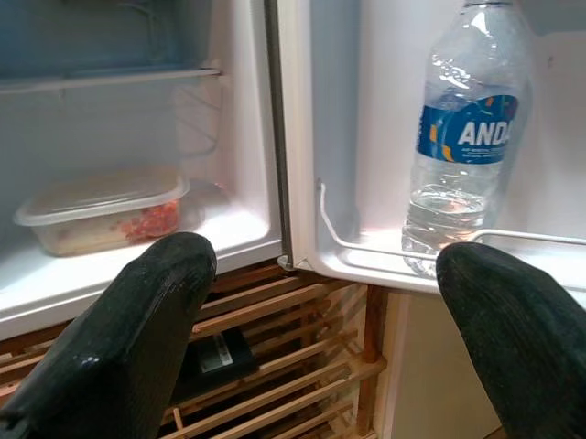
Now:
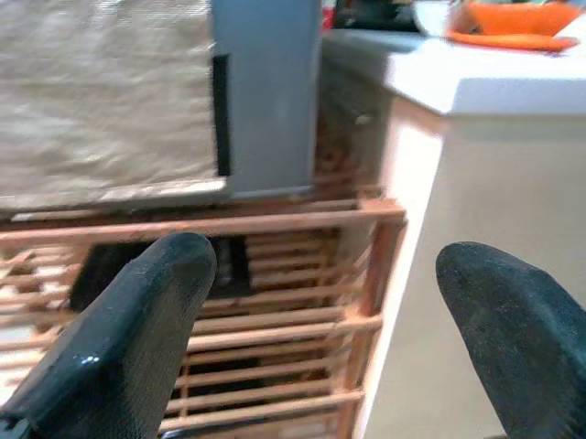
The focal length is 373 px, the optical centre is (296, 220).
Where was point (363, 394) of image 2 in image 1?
[377, 436]
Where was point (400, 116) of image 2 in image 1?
hidden
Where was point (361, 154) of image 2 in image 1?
hidden
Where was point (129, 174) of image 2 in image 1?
hidden
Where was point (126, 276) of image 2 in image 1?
on the gripper
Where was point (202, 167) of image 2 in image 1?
hidden
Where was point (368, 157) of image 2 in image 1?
hidden
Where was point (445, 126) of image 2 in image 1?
hidden
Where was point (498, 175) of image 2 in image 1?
hidden
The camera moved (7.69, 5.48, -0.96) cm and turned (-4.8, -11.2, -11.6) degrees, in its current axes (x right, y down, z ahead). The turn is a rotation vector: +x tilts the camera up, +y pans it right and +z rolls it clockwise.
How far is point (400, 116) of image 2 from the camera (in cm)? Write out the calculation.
Same point in image 1: hidden, so can't triangulate
Depth by eye ≈ 44.0 cm
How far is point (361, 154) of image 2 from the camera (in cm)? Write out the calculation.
Same point in image 1: hidden, so can't triangulate
Depth by eye ≈ 56.2 cm
